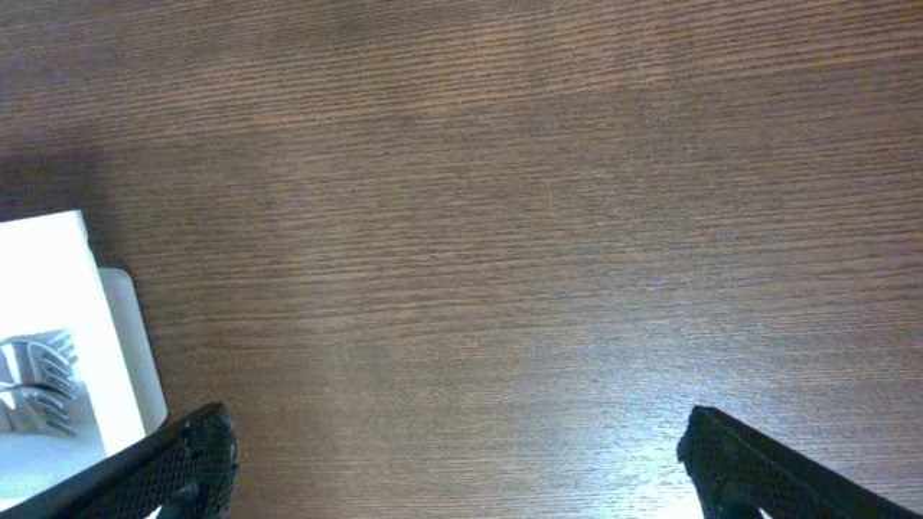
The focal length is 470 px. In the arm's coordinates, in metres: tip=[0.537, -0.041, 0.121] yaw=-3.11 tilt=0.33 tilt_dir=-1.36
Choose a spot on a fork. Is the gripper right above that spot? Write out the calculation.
Fork: pixel (31, 404)
Spot straight below the gripper: (475, 303)
Gap right in the image ≈ -0.223 m
Gap up in the image ≈ -0.054 m
Image right, in the arm's axes = (cos(yaw), sin(yaw)) = (cos(-3.11), sin(-3.11)) = (-1.000, -0.032)
Image up, in the arm's axes = (-sin(yaw), cos(yaw)) = (0.032, -1.000)
Move = gap right × image right + gap up × image up = -0.223 × (-1.000, -0.032) + (-0.054) × (0.032, -1.000) = (0.221, 0.061) m
Goal = tip + move = (0.537, -0.041) + (0.221, 0.061) = (0.758, 0.020) m
Distance to move = √(0.221² + 0.061²) = 0.229 m
Lined up (within 0.02 m)? 0.229 ≥ 0.02, so no
